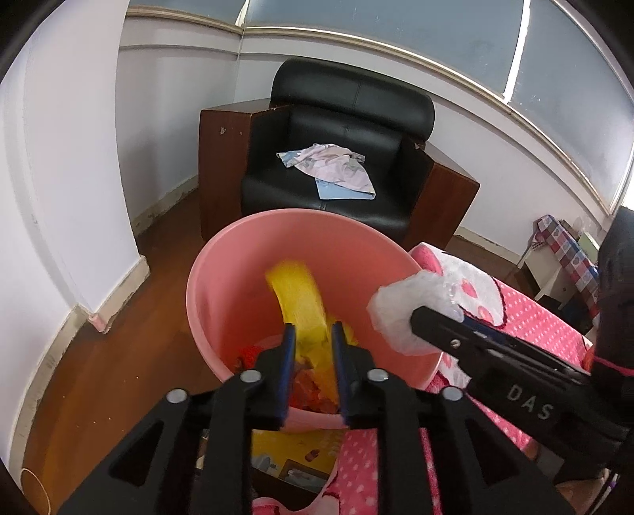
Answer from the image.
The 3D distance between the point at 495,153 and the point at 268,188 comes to 139 centimetres.
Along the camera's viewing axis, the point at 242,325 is 30 centimetres out.
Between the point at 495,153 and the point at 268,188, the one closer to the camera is the point at 268,188.
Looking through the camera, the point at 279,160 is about 79 centimetres away.
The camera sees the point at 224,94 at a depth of 109 centimetres.
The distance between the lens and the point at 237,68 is 103 centimetres.
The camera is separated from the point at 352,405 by 7 centimetres.
